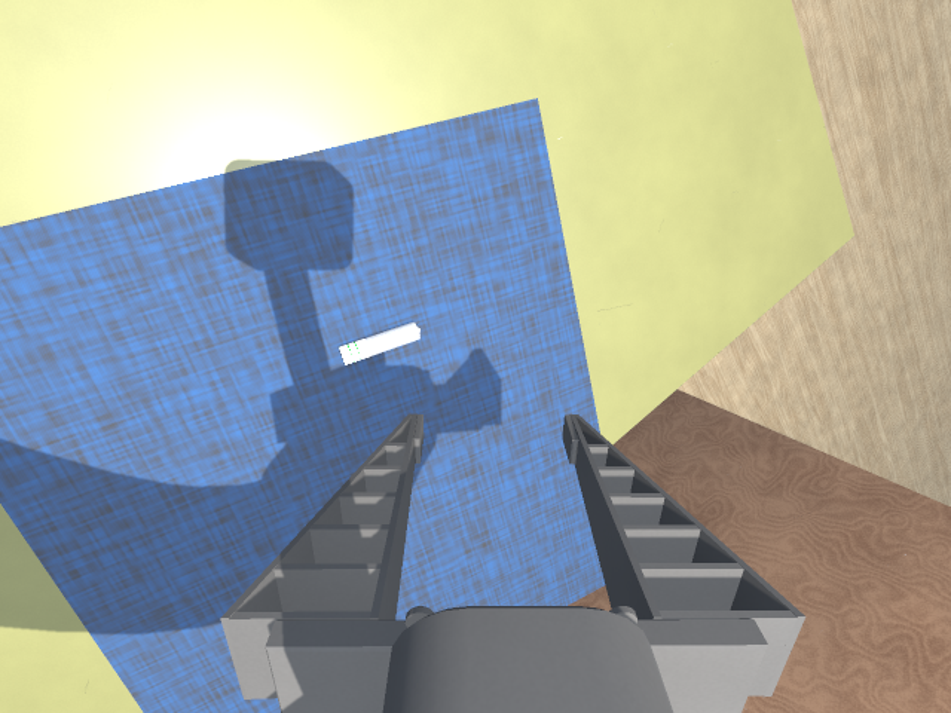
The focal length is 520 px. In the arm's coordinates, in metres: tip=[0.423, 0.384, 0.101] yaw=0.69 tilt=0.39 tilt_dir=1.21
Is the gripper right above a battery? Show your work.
Battery: pixel (379, 343)
Where the gripper would land: (406, 342)
Error right in the image ≈ -0.016 m
Error up in the image ≈ 0.000 m
Image right, in the arm's axes = (cos(yaw), sin(yaw)) = (cos(0.69), sin(0.69)) = (0.771, 0.637)
Image up, in the arm's axes = (-sin(yaw), cos(yaw)) = (-0.637, 0.771)
Move = error right × image right + error up × image up = -0.016 × (0.771, 0.637) + 0.000 × (-0.637, 0.771) = (-0.012, -0.010) m
Goal = tip + move = (0.423, 0.384) + (-0.012, -0.010) = (0.411, 0.374) m
Distance to move = √((-0.012)² + (-0.010)²) = 0.016 m
Lined up (within 0.02 m)? 0.016 < 0.02, so yes
